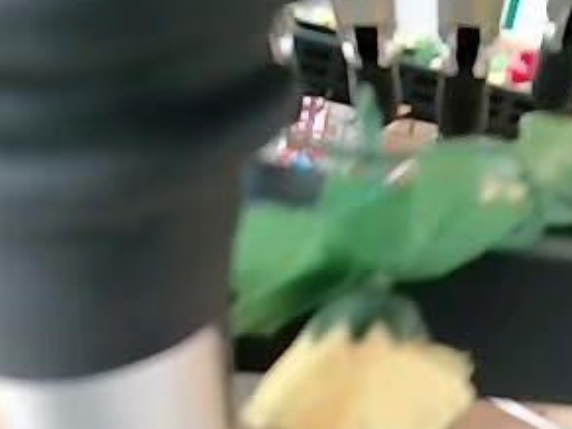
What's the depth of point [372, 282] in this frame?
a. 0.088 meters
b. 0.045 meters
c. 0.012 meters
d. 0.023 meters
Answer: a
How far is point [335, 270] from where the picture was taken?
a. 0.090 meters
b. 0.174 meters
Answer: a
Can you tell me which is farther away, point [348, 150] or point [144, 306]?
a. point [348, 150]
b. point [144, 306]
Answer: a
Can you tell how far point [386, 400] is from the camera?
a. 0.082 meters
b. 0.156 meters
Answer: a
